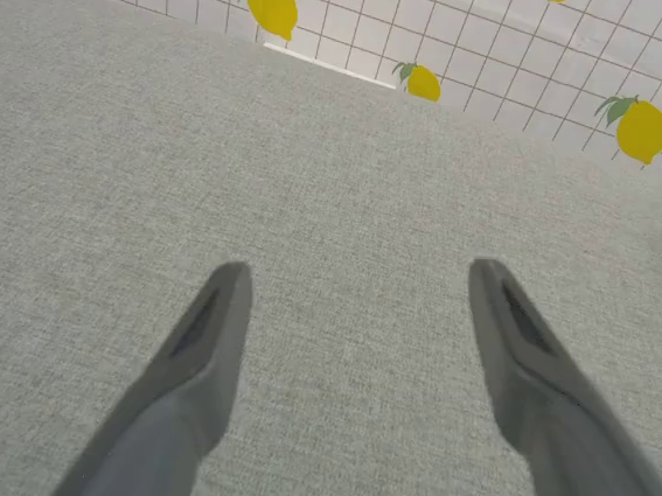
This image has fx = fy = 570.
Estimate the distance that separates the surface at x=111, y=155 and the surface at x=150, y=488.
about 209 mm
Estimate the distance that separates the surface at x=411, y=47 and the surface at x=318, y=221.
about 682 mm
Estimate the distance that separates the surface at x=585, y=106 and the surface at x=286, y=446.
about 832 mm
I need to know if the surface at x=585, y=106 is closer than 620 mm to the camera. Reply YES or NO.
NO
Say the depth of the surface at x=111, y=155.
about 253 mm
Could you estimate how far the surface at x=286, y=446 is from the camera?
about 171 mm
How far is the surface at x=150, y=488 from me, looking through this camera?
about 71 mm
